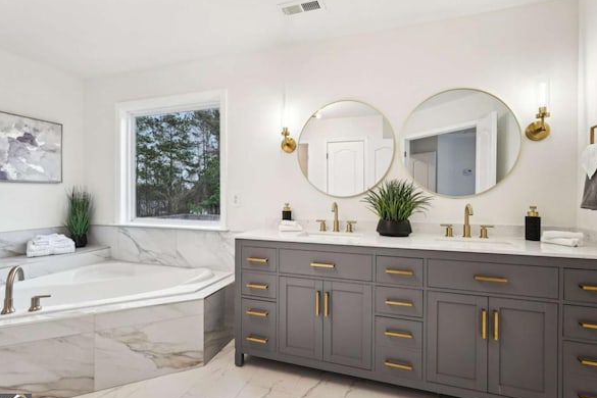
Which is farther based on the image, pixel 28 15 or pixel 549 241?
pixel 28 15

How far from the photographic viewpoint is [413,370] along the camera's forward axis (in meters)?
1.88

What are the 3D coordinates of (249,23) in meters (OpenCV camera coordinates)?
(-0.36, -1.28, 2.41)

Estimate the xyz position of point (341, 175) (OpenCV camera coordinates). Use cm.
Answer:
(33, -19, 259)

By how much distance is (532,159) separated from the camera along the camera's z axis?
217 centimetres

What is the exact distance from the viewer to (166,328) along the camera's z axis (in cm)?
217

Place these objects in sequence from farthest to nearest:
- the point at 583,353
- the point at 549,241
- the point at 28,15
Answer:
the point at 28,15 > the point at 549,241 > the point at 583,353

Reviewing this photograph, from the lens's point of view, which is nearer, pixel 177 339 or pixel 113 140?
pixel 177 339

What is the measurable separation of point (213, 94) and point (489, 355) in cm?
278

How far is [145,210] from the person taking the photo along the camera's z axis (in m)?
3.41

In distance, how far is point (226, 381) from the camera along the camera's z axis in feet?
6.86

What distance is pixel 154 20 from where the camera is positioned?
2.35 meters

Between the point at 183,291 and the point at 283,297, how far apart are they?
76cm

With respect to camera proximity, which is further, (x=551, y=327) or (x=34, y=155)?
(x=34, y=155)

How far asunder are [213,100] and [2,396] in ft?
8.14

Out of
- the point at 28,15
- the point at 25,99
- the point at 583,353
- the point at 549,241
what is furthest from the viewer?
the point at 25,99

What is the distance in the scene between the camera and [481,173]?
7.41ft

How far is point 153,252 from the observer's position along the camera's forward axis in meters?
3.21

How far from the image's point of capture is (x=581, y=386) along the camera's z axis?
5.27ft

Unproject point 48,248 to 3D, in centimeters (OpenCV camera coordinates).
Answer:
(-224, 44, 291)

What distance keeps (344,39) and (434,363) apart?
91.0 inches

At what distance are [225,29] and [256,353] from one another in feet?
7.74

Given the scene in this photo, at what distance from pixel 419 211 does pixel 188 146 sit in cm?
224
